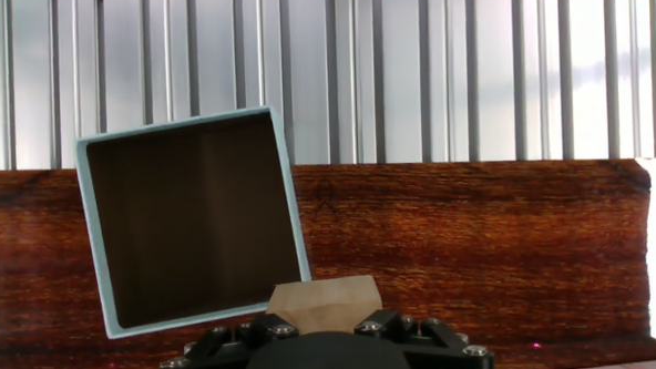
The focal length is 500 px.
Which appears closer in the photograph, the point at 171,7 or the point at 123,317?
the point at 123,317

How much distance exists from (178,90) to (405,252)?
9.51 inches

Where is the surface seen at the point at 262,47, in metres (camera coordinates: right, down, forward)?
(-0.057, -0.119, 0.438)

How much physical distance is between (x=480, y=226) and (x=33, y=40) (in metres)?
0.420

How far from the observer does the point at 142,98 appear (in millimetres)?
438

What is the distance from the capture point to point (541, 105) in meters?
0.435

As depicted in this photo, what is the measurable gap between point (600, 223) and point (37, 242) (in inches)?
19.17

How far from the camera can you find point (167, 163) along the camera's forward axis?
43.0 centimetres

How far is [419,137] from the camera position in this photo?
436 millimetres

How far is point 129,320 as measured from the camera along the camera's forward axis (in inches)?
15.20

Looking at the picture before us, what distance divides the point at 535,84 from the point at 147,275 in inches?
14.64

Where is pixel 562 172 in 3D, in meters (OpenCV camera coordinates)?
(0.202, -0.010, 0.433)

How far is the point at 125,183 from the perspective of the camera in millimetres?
429

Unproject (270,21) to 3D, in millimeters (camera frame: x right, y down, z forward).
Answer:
(-50, -141, 438)

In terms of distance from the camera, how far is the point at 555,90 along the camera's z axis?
0.435 meters

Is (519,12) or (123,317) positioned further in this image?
(519,12)

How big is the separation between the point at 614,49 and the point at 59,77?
0.482m

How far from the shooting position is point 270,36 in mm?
438

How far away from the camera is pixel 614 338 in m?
0.430

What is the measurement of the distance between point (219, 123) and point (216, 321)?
17.1cm

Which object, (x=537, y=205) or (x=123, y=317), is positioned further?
(x=537, y=205)
